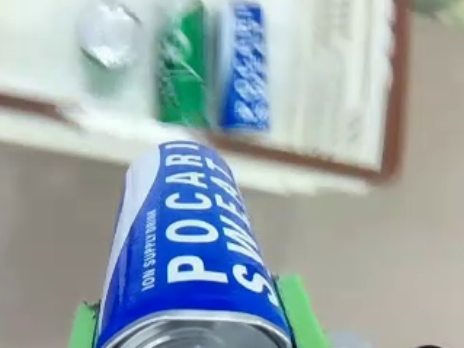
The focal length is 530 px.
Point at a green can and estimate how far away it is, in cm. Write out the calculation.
Position in the image: (185, 41)
Edge pixels: (159, 61), (208, 61)
Size in the image = 208 - 159 = 49 px
Real size ≈ 5.0 cm
Depth = focal length · real size / size in the image = 530 · 5.0 / 49 = 54.1 cm
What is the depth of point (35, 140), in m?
0.500
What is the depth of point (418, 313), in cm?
60.3
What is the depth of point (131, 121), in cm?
35.8
